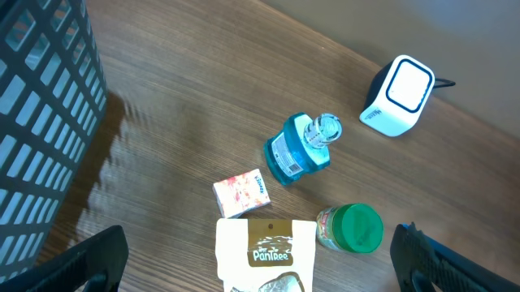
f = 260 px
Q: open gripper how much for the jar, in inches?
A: Close to 2.4 inches.
